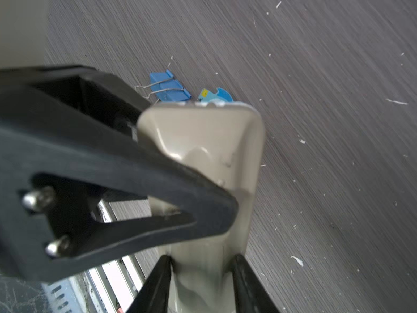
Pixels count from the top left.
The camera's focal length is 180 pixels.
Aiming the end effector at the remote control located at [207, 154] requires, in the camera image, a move up.
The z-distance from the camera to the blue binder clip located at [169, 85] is 244mm.
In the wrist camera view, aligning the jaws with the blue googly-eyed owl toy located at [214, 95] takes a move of 18mm right and 56mm up.
